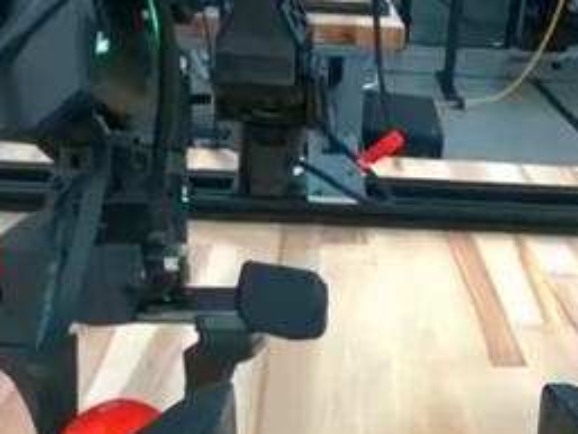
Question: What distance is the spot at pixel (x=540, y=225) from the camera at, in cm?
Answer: Approximately 62.5 cm

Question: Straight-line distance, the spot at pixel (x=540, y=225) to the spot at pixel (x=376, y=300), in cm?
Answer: Approximately 19.8 cm

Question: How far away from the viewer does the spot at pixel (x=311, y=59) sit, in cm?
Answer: Approximately 56.9 cm

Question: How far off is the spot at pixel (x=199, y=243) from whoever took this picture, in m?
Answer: Approximately 0.591 m

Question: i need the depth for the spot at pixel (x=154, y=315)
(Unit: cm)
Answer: Approximately 33.1 cm

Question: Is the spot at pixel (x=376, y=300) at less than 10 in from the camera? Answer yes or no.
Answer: No

